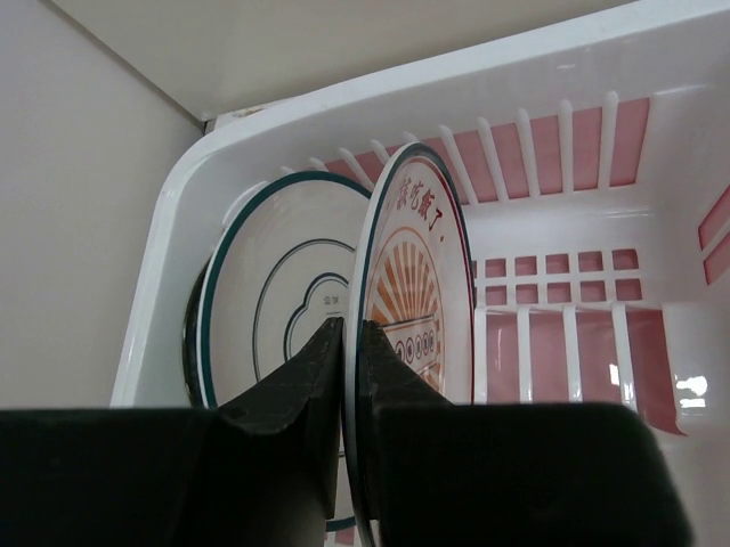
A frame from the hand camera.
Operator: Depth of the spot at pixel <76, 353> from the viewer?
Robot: About 408 millimeters.
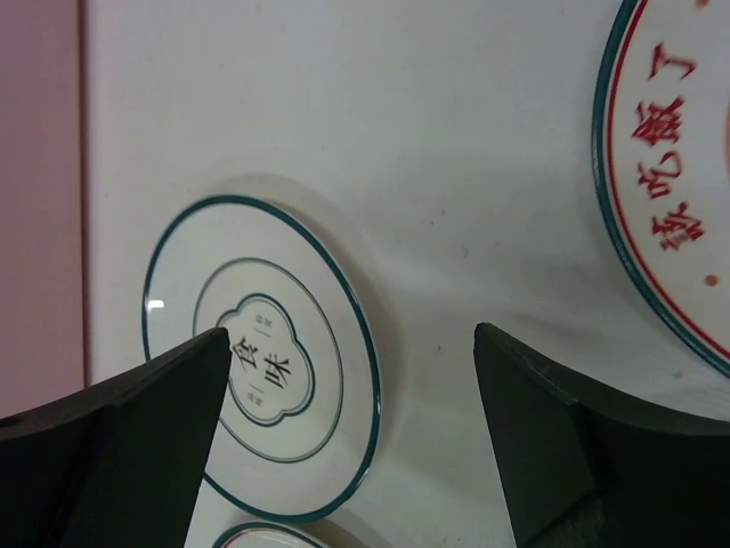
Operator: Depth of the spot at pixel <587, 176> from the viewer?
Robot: About 156 millimeters.
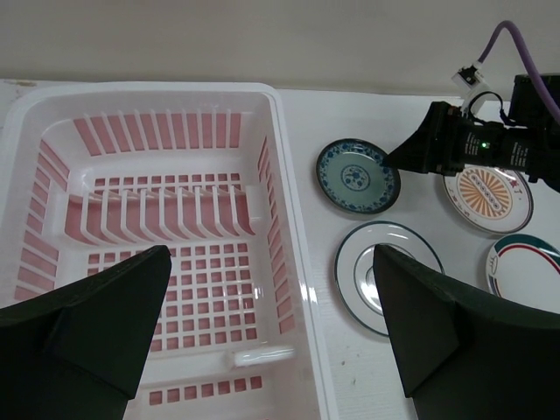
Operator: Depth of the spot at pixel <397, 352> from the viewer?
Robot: About 121 millimeters.
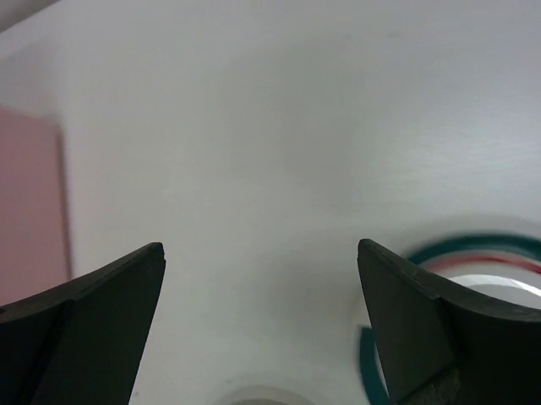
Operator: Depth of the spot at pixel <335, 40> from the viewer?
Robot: About 272 millimeters.
